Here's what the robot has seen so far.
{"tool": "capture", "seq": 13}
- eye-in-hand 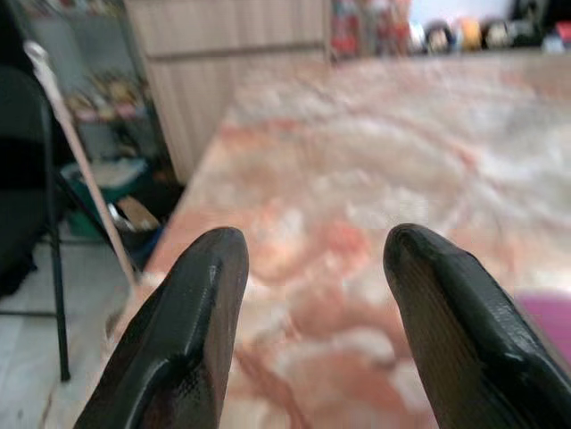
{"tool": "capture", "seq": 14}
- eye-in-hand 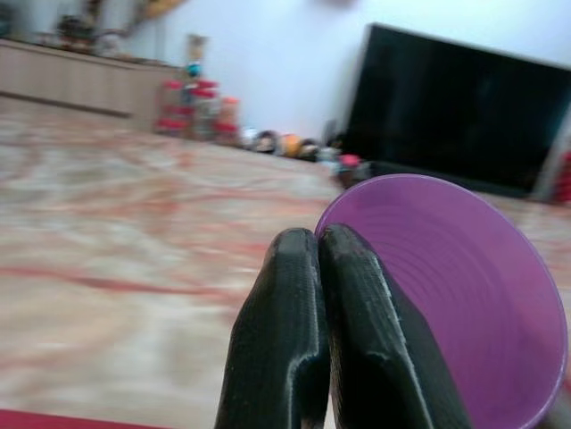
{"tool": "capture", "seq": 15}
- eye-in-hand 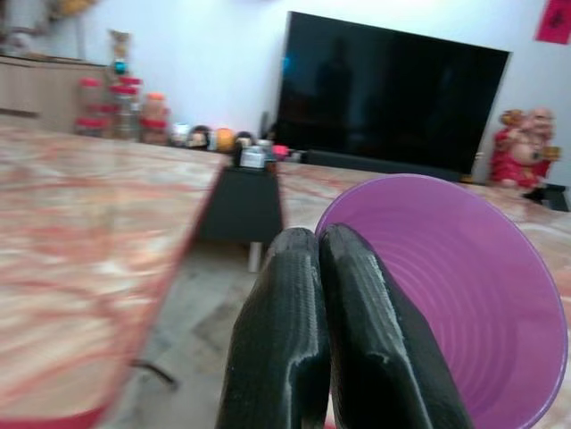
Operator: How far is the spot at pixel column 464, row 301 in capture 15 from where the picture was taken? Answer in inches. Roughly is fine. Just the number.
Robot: 5
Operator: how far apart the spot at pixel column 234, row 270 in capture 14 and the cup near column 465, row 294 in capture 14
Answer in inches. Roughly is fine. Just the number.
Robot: 13
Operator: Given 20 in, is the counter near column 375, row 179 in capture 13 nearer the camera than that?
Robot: yes
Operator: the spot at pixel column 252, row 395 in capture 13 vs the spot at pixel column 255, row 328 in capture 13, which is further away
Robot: spot at pixel column 255, row 328 in capture 13
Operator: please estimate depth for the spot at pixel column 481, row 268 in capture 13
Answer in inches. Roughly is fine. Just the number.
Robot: 3
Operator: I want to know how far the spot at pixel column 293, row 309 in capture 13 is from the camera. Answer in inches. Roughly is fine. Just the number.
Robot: 10
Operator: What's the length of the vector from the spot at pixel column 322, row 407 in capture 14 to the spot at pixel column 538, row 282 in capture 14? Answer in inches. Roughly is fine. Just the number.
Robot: 3
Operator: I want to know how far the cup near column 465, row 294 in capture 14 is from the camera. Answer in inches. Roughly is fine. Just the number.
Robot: 5
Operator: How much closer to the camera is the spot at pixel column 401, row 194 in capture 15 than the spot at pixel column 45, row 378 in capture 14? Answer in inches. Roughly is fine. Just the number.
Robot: 4
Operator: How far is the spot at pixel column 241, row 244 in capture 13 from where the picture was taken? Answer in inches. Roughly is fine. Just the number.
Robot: 4
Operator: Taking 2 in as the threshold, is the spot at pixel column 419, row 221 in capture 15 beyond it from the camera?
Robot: yes
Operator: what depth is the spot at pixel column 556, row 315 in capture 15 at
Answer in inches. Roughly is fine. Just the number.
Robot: 4
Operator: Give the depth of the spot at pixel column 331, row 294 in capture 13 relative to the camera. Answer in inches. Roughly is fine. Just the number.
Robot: 10
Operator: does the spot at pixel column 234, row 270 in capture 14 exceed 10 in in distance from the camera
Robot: yes
